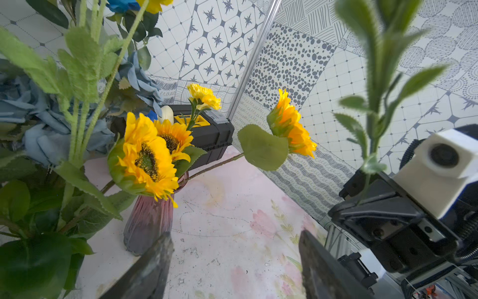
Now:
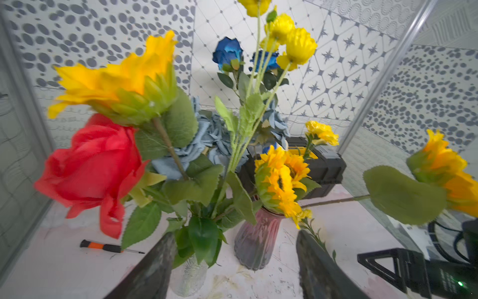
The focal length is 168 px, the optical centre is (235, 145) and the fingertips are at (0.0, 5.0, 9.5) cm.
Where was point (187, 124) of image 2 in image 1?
out of view
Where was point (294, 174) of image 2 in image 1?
[176, 145]
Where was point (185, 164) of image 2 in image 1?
out of view
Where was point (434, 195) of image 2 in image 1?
[282, 145]
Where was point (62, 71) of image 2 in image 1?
out of view
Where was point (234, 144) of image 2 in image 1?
[70, 115]
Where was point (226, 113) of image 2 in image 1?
[35, 62]
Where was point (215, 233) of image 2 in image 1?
[64, 250]
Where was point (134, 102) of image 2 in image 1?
out of view
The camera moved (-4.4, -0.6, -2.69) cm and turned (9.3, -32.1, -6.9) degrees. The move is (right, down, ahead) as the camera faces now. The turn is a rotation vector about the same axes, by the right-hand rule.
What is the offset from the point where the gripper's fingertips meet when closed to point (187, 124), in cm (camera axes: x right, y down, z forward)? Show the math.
Match in image 1: out of view, so can't triangulate
Depth by eye ≈ 17.4 cm
Right of the camera ≈ -5.0 cm
Down from the camera ≈ -2.0 cm
Offset = (right, down, depth) - fingertips = (-5.0, -2.0, 17.4) - (0.0, 5.0, 9.5) = (-5.0, -7.0, 7.9) cm
Between the fingers? no
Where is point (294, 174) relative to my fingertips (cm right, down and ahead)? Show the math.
Match in image 1: (176, 145)
Lens distortion: small
With the camera's turn undone = (176, 145) rotated by (-9.3, 32.1, 6.9) degrees = (272, 171)
Shift in x = 272 - 294 = -22 px
Pixels from centre = 272 - 235 = 37 px
Depth = (focal length · move right - pixels from centre · move ahead) / shift = (168 · (-4.4) - 37 · (-2.69)) / (-22) = (-739.2 - (-99.53)) / (-22) = -639.67 / (-22) = 29.1 cm
Right of the camera ≈ 10.2 cm
Down from the camera ≈ 4.7 cm
Offset = (right, down, depth) - fingertips = (10.2, 4.7, 29.1) - (0.0, 5.0, 9.5) = (10.2, -0.3, 19.6) cm
Between the fingers? no
